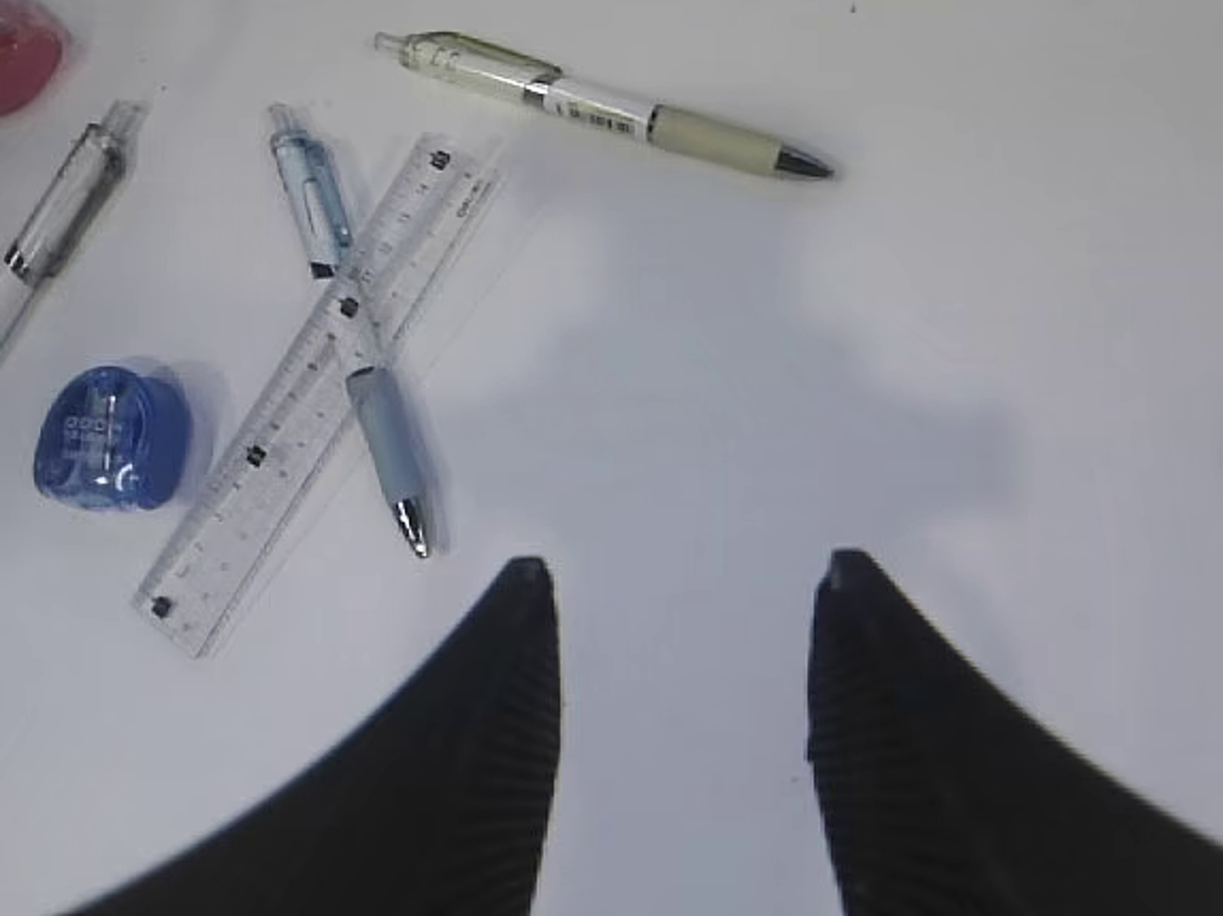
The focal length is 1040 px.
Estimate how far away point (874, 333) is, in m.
0.289
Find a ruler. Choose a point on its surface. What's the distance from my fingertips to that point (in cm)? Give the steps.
Where the fingertips would meet: at (674, 582), depth ≈ 12.1 cm
Ruler: at (192, 591), depth ≈ 29.8 cm
Ahead = object depth - fingertip depth = 29.8 - 12.1 = 17.7 cm
Right of the fingertips ≈ -13.8 cm
Down from the fingertips ≈ 3.9 cm
Distance = √(ahead² + right² + down²) = √(17.7² + (-13.8)² + 3.9²) = 22.8 cm
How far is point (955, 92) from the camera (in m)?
0.303
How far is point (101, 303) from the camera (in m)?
0.325
